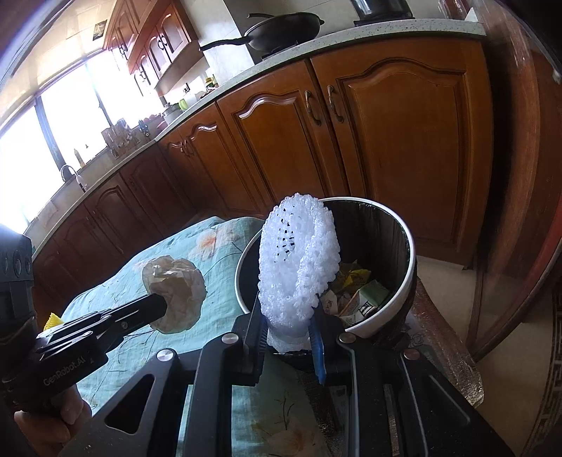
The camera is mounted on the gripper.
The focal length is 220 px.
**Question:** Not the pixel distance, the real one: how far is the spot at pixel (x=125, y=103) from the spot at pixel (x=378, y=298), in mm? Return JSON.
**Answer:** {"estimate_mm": 2584}

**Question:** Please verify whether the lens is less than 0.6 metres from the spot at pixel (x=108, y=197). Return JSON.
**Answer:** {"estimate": false}

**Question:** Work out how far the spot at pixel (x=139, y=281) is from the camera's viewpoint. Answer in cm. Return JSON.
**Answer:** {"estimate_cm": 39.3}

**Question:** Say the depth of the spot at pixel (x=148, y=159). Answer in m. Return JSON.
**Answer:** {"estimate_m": 1.329}

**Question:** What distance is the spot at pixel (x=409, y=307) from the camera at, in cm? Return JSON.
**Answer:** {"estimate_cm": 18.8}

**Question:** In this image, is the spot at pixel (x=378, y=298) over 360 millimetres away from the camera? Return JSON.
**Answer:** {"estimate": false}

